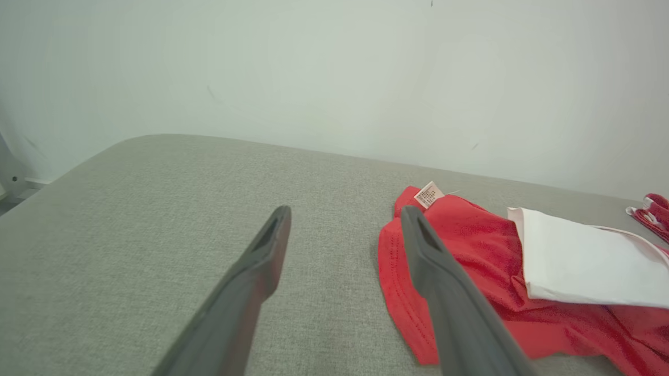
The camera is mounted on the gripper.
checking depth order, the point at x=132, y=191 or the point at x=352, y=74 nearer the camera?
The point at x=132, y=191.
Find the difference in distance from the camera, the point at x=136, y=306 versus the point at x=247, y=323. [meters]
0.121 metres.
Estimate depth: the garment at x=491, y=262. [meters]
0.236 metres.
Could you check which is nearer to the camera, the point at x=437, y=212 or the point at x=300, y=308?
The point at x=300, y=308.
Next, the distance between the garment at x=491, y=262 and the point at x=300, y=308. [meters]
0.165 metres.
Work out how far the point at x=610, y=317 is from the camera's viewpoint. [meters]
0.211 metres.
